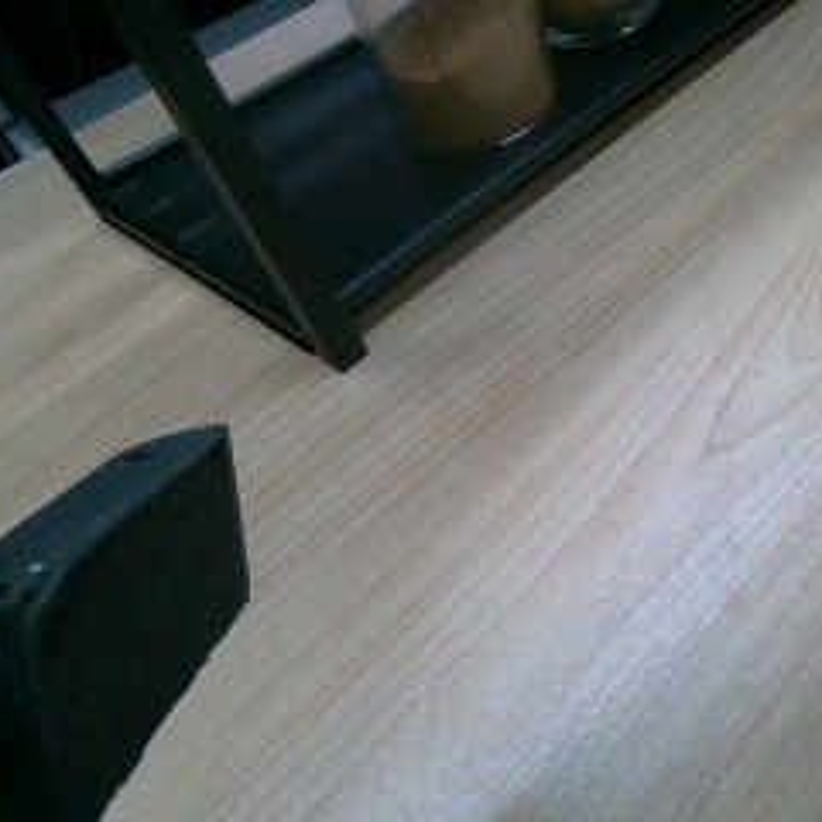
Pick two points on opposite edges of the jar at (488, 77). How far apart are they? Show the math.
True span ≈ 5.3 cm
Edge pixels: (385, 77), (549, 77)
Apparent span = 549 - 385 = 164 px
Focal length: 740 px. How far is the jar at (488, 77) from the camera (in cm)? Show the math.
Depth = focal length · true span / apparent span = 740 · 5.3 / 164 = 23.9 cm
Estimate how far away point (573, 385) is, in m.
0.168
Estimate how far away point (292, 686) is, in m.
0.132
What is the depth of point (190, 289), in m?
0.243
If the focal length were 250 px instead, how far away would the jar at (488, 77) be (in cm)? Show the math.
Depth = focal length · true span / apparent span = 250 · 5.3 / 164 = 8.1 cm
